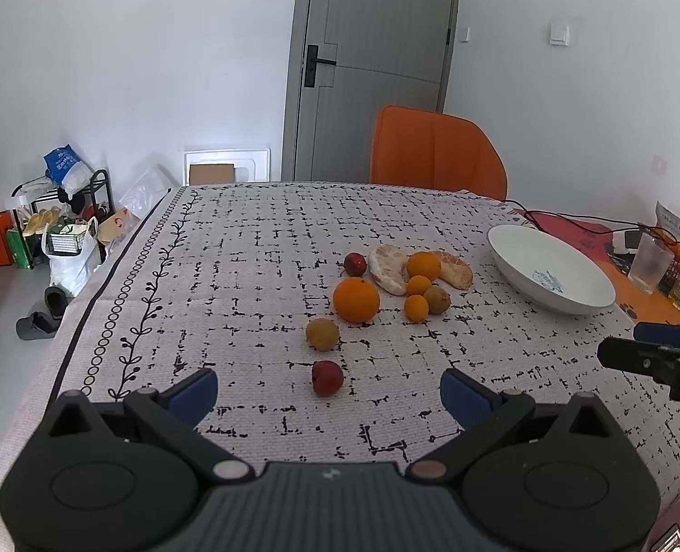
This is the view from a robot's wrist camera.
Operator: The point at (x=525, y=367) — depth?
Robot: Around 27.1 cm.
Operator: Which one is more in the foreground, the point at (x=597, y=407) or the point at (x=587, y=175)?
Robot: The point at (x=597, y=407).
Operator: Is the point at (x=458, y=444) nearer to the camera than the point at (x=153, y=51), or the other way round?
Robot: The point at (x=458, y=444).
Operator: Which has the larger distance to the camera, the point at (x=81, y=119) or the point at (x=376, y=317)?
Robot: The point at (x=81, y=119).
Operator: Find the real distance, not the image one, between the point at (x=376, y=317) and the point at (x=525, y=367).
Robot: Around 15.2 cm.
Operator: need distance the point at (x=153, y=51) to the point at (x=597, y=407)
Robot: Around 195.9 cm.
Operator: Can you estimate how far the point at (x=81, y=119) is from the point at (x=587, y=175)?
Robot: Around 234.5 cm.
